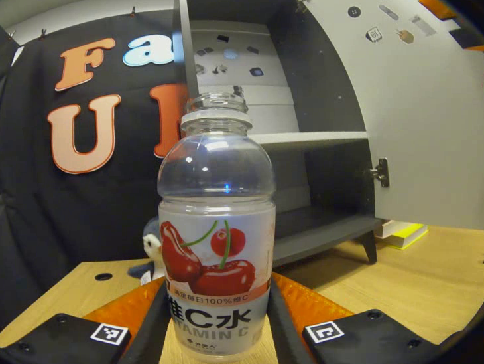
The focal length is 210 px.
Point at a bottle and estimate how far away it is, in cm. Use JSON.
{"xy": [215, 171], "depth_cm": 9.3}
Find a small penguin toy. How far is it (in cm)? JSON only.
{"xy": [151, 239], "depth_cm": 32.2}
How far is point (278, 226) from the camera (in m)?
0.441
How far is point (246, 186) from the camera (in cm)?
9.5
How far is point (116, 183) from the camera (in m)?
0.678
